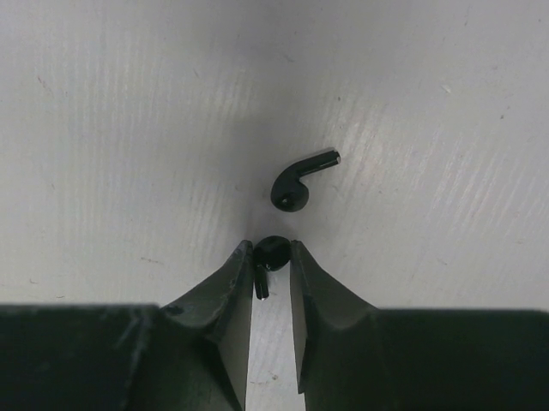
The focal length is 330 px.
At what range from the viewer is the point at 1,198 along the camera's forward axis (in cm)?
14.5

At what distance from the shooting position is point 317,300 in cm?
8.3

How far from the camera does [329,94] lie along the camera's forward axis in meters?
0.129

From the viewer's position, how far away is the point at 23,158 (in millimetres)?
139

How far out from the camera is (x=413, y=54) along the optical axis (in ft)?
0.406

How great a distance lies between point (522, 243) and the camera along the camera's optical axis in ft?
0.493

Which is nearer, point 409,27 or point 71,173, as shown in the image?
point 409,27

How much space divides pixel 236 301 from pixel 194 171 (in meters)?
0.074

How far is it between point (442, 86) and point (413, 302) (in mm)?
99

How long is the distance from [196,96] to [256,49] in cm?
2.9

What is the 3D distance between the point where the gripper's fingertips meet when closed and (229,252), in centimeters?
2.0

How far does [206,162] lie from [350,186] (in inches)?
2.42

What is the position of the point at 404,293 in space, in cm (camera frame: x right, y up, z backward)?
(6.2, -4.1, -16.0)

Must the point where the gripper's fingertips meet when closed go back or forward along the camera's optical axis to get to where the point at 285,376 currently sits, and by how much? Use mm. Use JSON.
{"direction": "forward", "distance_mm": 30}

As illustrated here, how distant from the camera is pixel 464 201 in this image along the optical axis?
0.144 meters

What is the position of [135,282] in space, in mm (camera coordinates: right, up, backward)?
(-67, -36, -159)

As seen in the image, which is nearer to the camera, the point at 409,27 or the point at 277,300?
the point at 409,27

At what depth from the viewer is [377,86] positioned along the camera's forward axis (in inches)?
5.03

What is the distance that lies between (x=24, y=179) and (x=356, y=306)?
0.481 feet

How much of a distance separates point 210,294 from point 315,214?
0.234 feet

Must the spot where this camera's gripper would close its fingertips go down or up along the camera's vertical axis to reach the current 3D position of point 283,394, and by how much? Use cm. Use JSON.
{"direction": "down", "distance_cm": 8.6}

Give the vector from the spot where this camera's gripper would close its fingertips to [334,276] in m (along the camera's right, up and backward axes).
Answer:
(0.029, -0.014, -0.008)

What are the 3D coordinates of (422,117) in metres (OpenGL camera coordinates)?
(0.058, 0.036, -0.132)

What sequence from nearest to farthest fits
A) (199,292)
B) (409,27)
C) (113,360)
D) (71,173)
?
(113,360)
(199,292)
(409,27)
(71,173)

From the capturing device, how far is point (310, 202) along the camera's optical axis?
14.5cm

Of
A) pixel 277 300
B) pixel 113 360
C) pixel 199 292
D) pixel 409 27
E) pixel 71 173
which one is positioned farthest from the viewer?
pixel 277 300

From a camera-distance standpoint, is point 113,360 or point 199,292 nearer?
point 113,360
